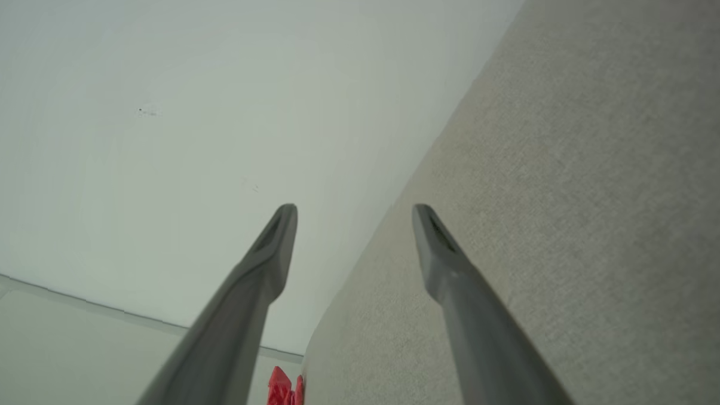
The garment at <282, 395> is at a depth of 586 millimetres.
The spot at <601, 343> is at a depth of 141 millimetres.
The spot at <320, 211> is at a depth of 713 millimetres.
